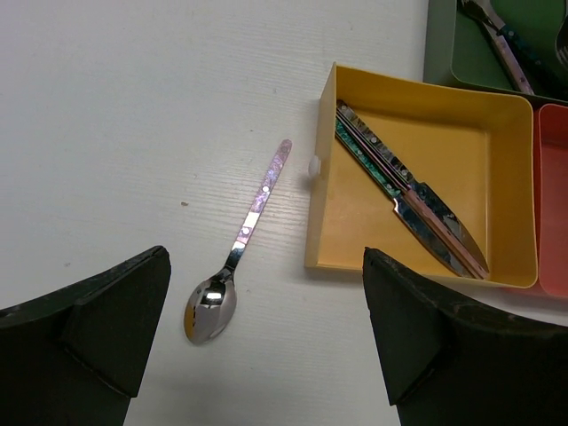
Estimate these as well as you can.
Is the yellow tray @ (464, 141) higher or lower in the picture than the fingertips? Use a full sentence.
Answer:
In the picture, the yellow tray @ (464, 141) appears higher than the fingertips.
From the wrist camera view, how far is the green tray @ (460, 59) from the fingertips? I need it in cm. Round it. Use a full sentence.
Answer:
The straight-line distance between the gripper tips and the green tray @ (460, 59) is 38 cm.
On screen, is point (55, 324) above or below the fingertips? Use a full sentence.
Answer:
Point (55, 324) appears below the fingertips in the frame.
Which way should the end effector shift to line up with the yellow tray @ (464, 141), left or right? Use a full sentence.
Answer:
In this image, the yellow tray @ (464, 141) sits on the gripper's right.
